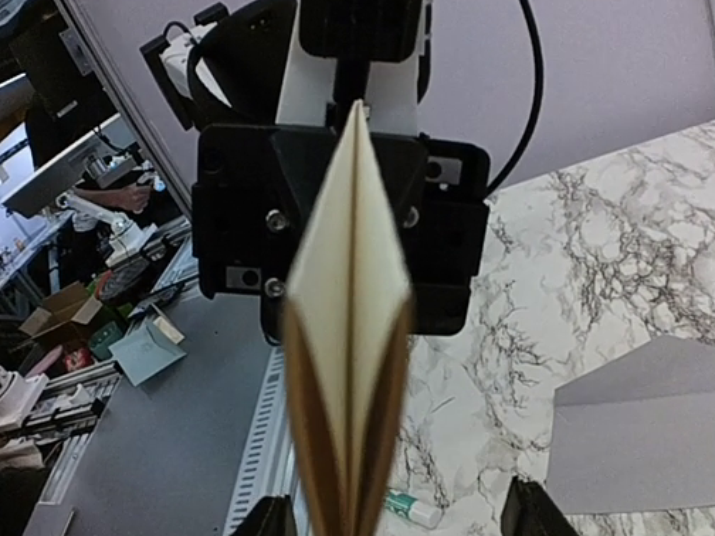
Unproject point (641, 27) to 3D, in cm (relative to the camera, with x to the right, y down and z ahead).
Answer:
(47.0, -40.5, 65.4)

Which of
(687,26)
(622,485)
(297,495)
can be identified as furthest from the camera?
(687,26)

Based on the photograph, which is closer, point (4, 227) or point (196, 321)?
point (196, 321)

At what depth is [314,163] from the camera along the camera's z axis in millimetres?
130

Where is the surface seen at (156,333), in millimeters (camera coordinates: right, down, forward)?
(-398, 129, 911)

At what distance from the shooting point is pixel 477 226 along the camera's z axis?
0.17m

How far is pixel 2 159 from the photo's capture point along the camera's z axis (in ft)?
10.84

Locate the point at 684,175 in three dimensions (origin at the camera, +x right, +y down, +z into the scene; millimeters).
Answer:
(472, -136, 592)

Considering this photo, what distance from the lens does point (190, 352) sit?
0.81 meters

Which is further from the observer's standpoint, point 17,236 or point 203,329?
point 17,236

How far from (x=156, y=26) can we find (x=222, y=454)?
0.68 meters

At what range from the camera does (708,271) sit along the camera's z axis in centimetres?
44.6

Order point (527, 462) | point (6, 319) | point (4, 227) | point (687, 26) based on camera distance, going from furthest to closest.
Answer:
point (4, 227) > point (6, 319) > point (687, 26) > point (527, 462)

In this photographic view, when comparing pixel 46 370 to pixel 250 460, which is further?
pixel 46 370

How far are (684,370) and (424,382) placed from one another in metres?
0.27

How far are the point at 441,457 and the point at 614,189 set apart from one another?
0.47 meters

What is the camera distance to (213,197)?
0.510 feet

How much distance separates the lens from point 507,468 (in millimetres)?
396

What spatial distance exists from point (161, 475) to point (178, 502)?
6.8 centimetres

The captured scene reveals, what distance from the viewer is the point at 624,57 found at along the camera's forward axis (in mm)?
687

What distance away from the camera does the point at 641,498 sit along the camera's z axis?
12.25 inches

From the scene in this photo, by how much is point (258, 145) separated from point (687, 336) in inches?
17.70

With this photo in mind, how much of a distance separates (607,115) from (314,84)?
30.17 inches
